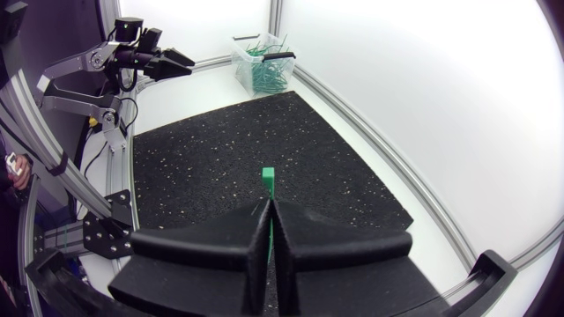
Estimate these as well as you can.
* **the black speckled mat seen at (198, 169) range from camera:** 0.466m
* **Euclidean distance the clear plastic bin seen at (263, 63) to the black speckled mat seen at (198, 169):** 0.378m
